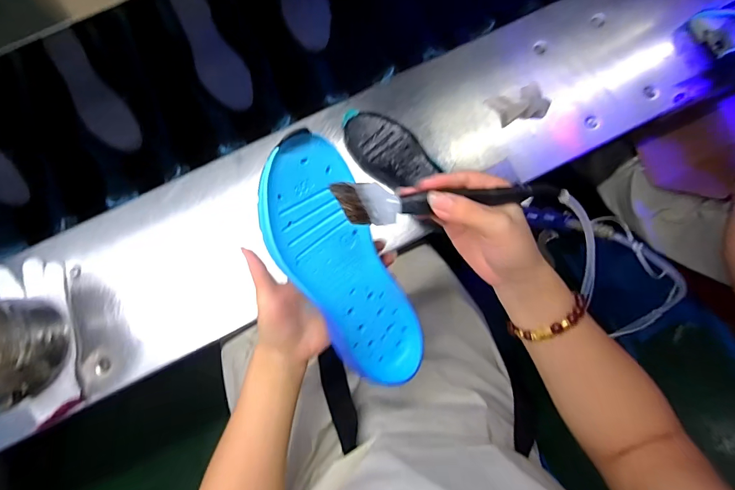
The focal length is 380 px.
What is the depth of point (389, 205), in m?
0.284
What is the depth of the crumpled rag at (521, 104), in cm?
57.7
